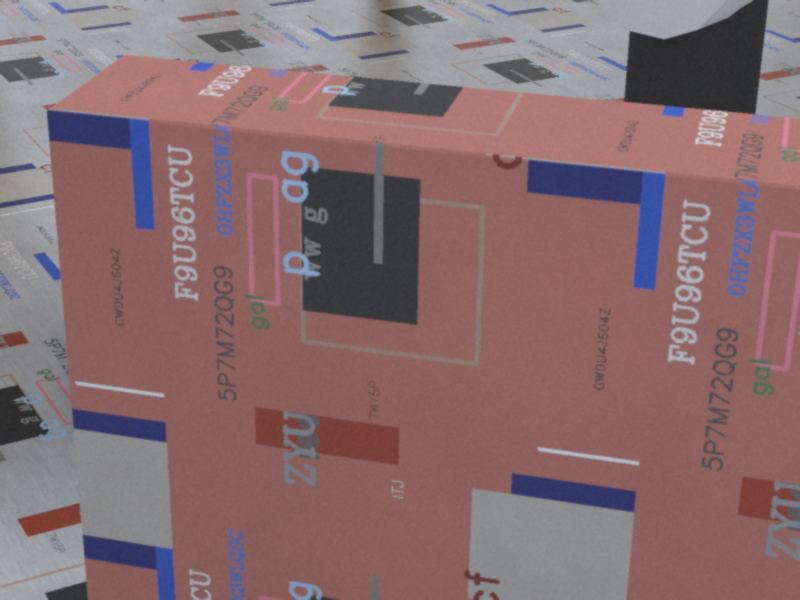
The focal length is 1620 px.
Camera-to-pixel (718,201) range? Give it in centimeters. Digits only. 44.1
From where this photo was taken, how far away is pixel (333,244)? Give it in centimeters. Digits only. 47.6
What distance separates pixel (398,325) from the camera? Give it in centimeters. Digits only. 48.2
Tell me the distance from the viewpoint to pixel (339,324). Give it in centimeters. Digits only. 48.7
